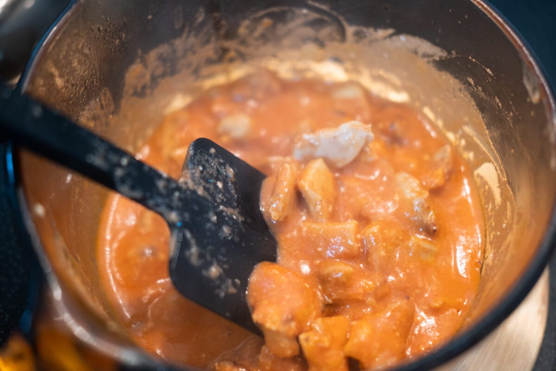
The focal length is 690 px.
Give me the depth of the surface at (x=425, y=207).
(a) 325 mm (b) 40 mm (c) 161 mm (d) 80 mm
(a)
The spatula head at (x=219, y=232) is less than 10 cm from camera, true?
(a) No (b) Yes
(a)
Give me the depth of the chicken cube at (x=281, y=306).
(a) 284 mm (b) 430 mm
(a)
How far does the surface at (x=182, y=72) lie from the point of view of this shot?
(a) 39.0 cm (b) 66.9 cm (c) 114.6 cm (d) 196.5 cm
(a)
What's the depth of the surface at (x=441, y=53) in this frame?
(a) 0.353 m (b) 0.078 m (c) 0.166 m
(a)
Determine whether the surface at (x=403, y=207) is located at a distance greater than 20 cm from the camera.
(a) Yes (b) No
(a)
